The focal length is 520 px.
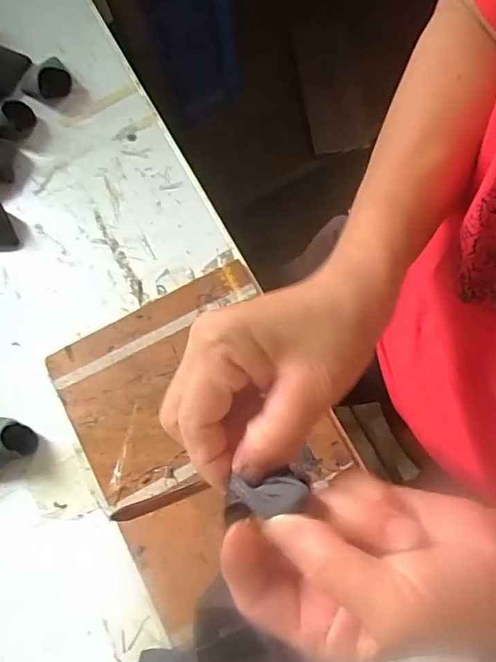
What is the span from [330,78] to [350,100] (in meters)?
0.07

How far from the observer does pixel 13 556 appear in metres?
0.40

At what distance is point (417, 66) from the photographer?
29.5cm

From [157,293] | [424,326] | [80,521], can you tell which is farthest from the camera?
[157,293]

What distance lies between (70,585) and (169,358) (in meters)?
0.19

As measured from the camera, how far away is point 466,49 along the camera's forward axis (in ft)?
0.90

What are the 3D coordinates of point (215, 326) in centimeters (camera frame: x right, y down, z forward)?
(-1.2, -0.1, 20.2)

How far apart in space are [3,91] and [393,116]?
14.57 inches

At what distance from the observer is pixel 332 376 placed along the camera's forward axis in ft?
0.66

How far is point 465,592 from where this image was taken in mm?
165

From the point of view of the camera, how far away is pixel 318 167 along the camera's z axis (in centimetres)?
110.9

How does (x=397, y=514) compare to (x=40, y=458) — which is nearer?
(x=397, y=514)

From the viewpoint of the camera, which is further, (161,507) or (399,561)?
(161,507)

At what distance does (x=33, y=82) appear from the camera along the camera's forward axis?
1.634 ft

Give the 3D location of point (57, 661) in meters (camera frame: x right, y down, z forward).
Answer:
(-0.140, 0.245, 0.375)

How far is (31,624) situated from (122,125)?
419mm

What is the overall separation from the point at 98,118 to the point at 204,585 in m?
0.41

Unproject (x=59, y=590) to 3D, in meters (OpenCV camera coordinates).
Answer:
(-0.142, 0.198, 0.388)

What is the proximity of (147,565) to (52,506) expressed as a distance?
0.09 m

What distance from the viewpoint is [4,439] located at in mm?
392

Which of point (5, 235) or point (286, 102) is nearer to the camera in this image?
point (5, 235)

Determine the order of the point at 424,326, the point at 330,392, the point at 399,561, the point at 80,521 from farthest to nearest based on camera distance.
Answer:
the point at 80,521 > the point at 424,326 > the point at 330,392 > the point at 399,561

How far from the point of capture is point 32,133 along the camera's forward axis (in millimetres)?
487
